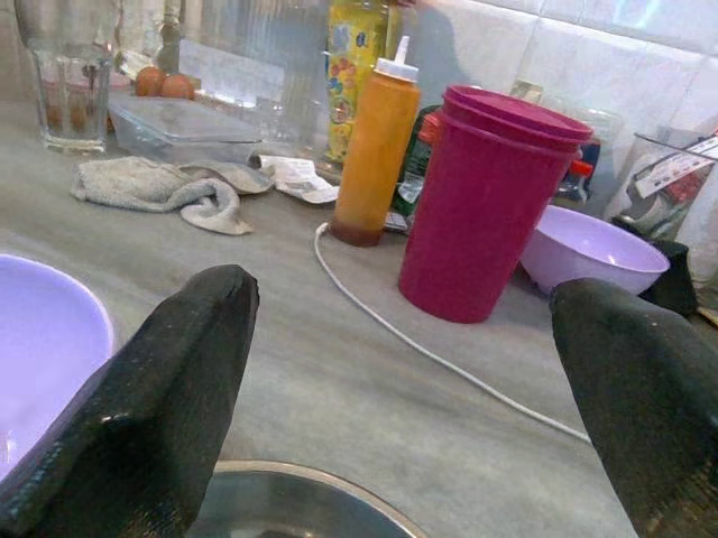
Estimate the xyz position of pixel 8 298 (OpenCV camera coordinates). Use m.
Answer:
(-0.149, 0.016, 0.190)

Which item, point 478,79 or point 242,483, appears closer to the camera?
point 242,483

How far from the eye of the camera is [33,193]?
36.7 centimetres

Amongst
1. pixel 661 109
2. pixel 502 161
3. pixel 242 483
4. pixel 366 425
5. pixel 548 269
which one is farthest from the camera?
pixel 661 109

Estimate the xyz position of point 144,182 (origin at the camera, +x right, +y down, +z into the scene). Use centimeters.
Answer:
(-18.7, -6.8, 39.1)

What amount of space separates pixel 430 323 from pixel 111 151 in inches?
15.10

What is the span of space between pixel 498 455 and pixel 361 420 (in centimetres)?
7.5

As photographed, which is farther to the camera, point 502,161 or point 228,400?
point 502,161

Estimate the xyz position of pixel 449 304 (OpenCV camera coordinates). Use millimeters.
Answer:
(67, 33, 347)

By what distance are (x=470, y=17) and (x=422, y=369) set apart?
454 mm

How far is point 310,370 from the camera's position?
0.867ft

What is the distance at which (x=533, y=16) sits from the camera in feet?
1.737

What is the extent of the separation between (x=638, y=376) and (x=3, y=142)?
55.3 centimetres

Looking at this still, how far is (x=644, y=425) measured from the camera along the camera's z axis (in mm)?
68

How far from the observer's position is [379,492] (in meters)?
0.203

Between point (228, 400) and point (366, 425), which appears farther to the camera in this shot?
point (366, 425)

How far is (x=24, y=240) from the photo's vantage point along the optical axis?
30.9 cm

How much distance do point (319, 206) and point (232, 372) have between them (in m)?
0.418

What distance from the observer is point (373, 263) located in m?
0.405

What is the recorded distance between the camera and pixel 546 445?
10.10 inches

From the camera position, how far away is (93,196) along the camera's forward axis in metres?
0.373

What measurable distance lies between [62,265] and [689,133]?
59.9 centimetres

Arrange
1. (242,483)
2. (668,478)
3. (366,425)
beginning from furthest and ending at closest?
(366,425) > (242,483) > (668,478)
